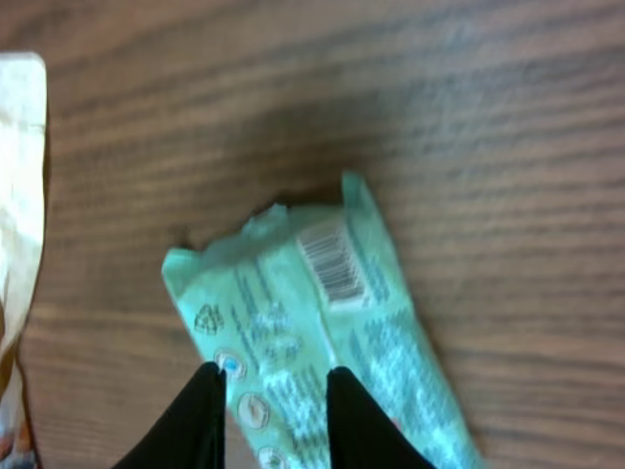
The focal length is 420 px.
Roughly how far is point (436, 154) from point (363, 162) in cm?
2.5

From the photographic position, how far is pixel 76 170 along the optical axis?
161 millimetres

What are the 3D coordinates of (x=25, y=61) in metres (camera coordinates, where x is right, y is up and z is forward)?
(-0.110, 0.066, 0.154)

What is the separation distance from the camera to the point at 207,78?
0.492 ft

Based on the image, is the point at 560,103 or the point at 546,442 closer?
the point at 560,103

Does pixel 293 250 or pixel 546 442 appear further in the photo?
pixel 546 442

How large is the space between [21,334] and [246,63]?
0.150 m

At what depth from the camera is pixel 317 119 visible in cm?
14.8

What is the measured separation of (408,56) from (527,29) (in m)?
0.037

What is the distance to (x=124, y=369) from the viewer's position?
0.174 m

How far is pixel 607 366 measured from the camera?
152 millimetres

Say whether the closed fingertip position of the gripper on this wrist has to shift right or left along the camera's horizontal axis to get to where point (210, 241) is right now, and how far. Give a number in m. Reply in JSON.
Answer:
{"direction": "left", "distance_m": 0.034}

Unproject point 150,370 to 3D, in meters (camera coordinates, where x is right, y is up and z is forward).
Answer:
(-0.068, -0.057, 0.173)

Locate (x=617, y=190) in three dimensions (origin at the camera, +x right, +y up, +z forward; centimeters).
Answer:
(9.9, 1.4, 14.2)

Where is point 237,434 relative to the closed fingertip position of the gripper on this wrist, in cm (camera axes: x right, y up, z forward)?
(-2.5, -4.9, 7.9)

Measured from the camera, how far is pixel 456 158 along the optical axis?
146mm

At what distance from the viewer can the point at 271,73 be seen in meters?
0.147

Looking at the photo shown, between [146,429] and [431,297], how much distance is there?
132mm

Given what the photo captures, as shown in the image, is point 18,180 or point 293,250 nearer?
point 293,250

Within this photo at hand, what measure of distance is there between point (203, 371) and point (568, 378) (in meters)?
0.134

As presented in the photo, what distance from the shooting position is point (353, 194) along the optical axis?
0.144 m

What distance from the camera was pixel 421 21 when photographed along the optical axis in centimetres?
13.9

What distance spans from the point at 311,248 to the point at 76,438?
147mm

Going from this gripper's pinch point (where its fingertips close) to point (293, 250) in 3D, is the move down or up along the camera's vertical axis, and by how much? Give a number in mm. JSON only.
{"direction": "up", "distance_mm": 29}

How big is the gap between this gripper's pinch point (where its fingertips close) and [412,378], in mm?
55
